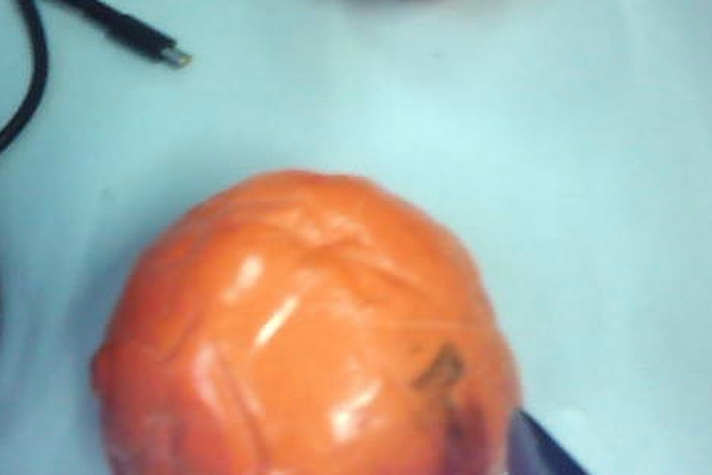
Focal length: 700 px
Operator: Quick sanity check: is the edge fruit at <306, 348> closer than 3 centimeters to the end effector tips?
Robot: yes
